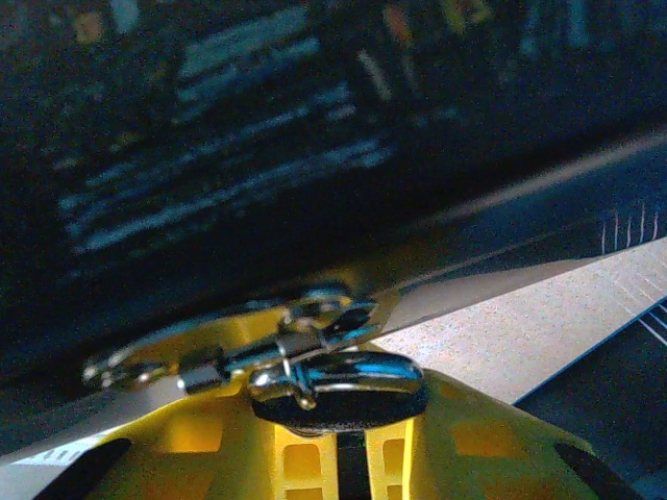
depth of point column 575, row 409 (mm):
665
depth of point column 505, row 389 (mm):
648
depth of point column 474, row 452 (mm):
62
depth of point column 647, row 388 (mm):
616
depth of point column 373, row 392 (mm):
69
